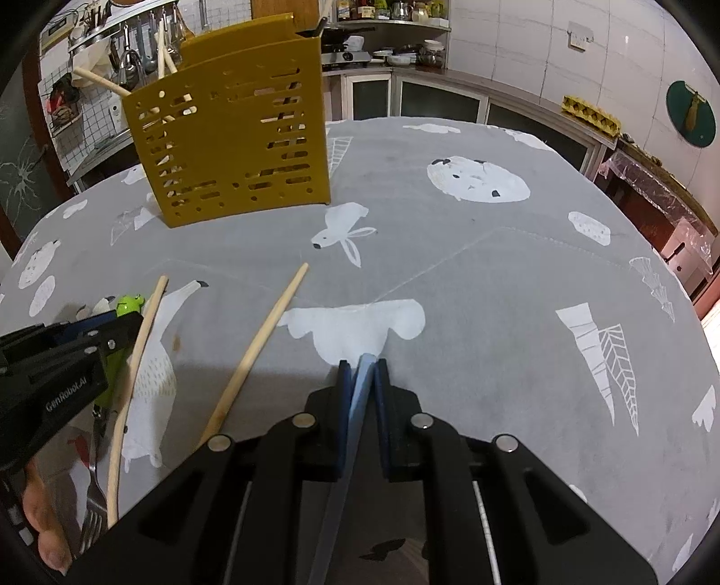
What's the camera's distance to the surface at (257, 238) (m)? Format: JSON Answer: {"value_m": 0.183}
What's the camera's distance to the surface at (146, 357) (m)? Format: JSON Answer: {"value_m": 0.123}
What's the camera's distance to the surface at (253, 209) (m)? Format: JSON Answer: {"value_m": 0.206}
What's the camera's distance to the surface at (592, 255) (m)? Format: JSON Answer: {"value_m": 0.177}
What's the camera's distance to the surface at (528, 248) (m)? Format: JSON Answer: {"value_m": 0.178}
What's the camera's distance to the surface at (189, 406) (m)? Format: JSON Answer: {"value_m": 0.109}
